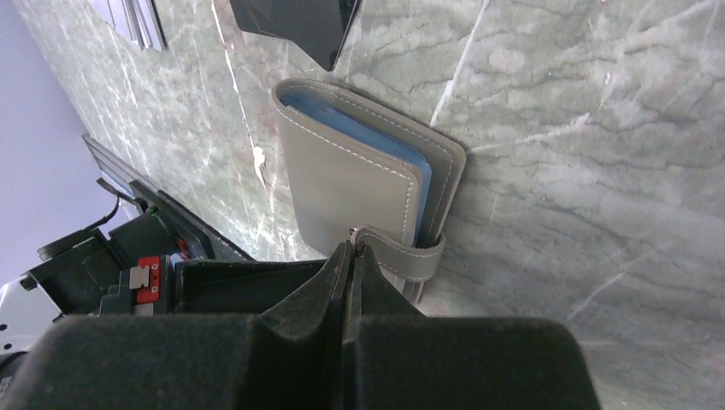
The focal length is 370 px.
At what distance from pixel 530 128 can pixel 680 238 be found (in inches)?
1.88

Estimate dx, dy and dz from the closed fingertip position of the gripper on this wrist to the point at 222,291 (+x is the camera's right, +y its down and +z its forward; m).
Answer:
(-0.063, 0.023, 0.025)

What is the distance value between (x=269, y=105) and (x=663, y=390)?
0.20 metres

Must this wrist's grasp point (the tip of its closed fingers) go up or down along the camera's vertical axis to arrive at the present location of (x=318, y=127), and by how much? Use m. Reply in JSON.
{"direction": "up", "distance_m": 0.047}

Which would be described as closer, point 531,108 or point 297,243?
point 531,108

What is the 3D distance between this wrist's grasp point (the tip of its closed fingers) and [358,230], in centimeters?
1.0

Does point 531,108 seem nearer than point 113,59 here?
Yes

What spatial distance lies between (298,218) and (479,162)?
102 mm

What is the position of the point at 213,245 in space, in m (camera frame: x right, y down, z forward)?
(-0.172, 0.047, 0.408)

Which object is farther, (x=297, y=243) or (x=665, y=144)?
(x=297, y=243)

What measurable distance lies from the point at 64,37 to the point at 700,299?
551 millimetres

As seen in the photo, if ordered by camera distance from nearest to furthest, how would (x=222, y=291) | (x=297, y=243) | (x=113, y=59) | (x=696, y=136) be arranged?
(x=696, y=136)
(x=222, y=291)
(x=297, y=243)
(x=113, y=59)

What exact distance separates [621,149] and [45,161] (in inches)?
30.22

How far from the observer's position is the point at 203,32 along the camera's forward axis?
202 millimetres

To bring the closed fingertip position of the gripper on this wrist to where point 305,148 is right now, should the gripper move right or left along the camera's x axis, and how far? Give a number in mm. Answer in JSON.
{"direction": "left", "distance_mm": 20}

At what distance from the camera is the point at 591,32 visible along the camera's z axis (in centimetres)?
8.7

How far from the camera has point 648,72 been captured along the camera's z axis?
0.08 meters

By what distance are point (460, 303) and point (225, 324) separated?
0.15 metres

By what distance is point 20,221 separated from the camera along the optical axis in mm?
589

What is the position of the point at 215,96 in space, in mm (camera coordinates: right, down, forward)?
(-95, -67, 230)

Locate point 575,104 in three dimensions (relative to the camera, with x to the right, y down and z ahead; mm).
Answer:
(54, -26, 97)

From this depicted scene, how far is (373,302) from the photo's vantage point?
0.281 feet

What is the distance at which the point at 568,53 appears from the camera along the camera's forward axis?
9.2cm

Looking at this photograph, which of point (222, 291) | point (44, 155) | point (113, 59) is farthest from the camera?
point (44, 155)

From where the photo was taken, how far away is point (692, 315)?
10.4cm

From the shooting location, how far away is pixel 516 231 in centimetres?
13.0

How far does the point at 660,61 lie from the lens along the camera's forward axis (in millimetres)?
81
